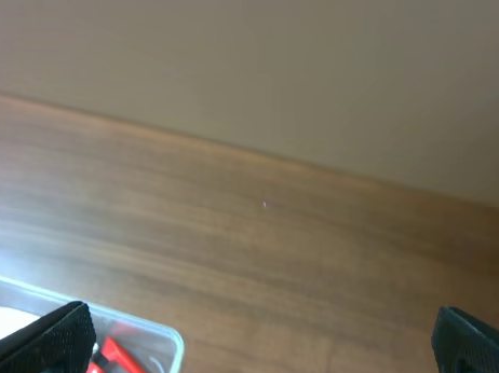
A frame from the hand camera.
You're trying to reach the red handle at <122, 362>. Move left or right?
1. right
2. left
2
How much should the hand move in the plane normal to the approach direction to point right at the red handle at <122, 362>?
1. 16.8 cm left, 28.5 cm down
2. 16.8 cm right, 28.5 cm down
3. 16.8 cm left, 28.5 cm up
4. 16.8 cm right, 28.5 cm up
1
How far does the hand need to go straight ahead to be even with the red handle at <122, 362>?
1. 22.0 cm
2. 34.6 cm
1
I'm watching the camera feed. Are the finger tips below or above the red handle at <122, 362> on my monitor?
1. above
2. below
1
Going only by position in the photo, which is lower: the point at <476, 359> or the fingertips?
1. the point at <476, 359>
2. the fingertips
1
